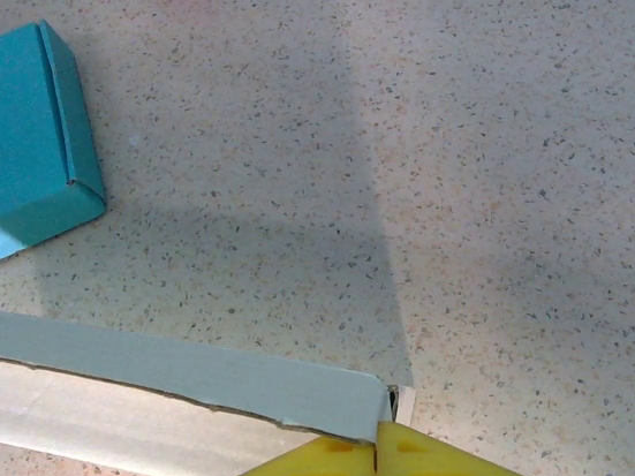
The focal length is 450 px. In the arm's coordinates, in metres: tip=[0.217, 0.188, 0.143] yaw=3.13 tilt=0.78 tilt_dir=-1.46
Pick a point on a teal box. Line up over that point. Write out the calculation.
Teal box: at (52, 193)
Going straight down, the gripper lands at: (410, 437)
Error right in the image ≈ -0.194 m
Error up in the image ≈ 0.130 m
Image right, in the arm's axes = (cos(yaw), sin(yaw)) = (cos(3.13), sin(3.13)) = (-1.000, 0.012)
Image up, in the arm's axes = (-sin(yaw), cos(yaw)) = (-0.012, -1.000)
Move = error right · image right + error up · image up = -0.194 · (-1.000, 0.012) + 0.130 · (-0.012, -1.000) = (0.192, -0.132) m
New position = tip + move = (0.217, 0.188) + (0.192, -0.132) = (0.409, 0.056) m
Length of the move = √(0.192² + (-0.132)²) = 0.233 m
Lined up to begin with (within 0.02 m)? 0.233 ≥ 0.02, so no
